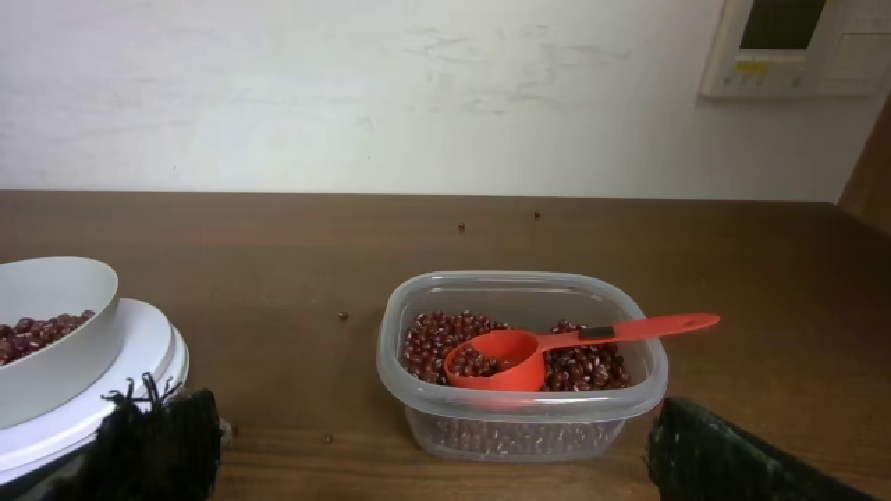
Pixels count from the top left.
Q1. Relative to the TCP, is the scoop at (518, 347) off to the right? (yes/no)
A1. yes

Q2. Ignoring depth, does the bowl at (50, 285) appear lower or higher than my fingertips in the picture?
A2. higher

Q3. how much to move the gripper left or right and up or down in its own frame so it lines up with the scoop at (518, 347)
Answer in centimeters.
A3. 4.6 right, 10.0 down

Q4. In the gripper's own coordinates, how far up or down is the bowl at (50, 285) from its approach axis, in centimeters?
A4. 7.7 down

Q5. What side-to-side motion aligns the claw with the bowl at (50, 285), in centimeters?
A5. 26.5 left

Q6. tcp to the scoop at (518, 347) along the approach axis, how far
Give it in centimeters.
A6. 15.8

